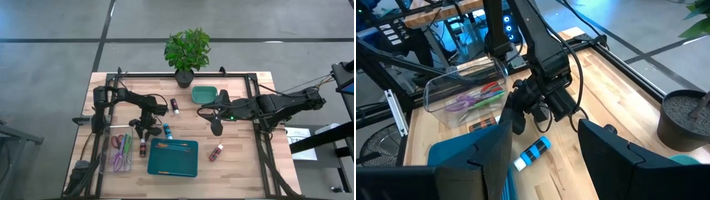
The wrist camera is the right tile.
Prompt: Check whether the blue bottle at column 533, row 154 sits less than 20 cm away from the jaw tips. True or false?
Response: false

